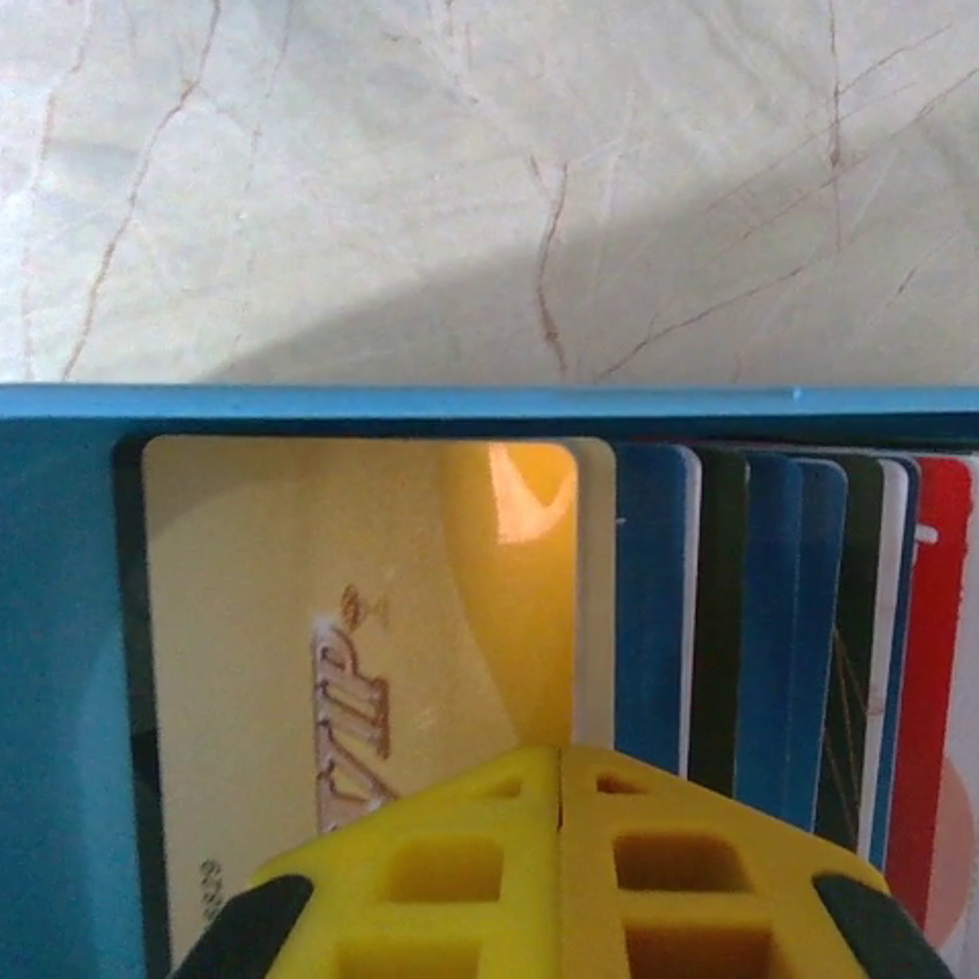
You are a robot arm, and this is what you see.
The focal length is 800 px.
Suppose the credit cards at 782,653 is centered in the frame; which way should the camera turn to center the yellow card at 355,676 instead, left or right?
left

If paper is unrolled rightward across the image from beyond both, which of the credit cards at 782,653 or the yellow card at 355,676 vanishes under it first?
the yellow card

